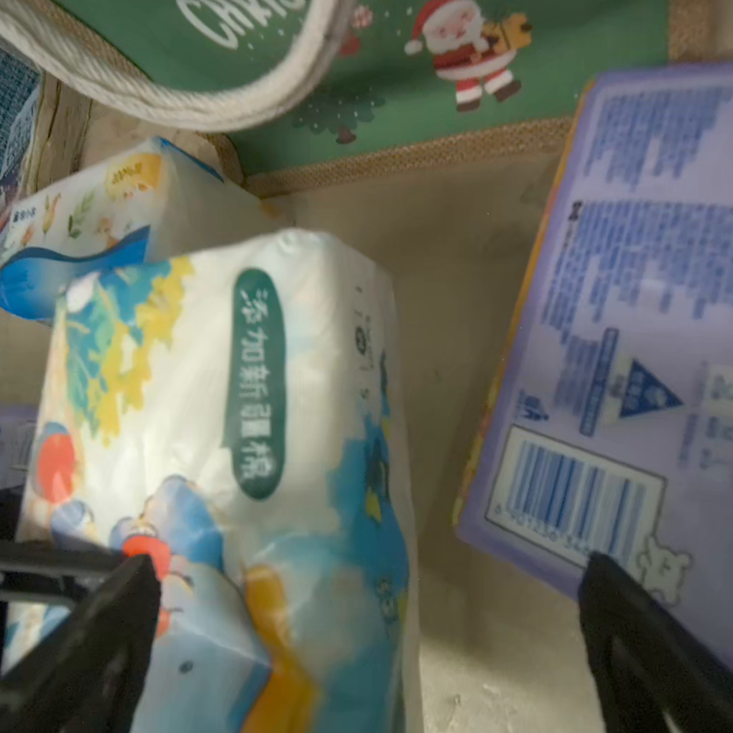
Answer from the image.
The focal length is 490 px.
Relative to where the gripper currently aims, the white cartoon-print tissue pack at [221, 442] lies 0.034 m left and 0.014 m up.
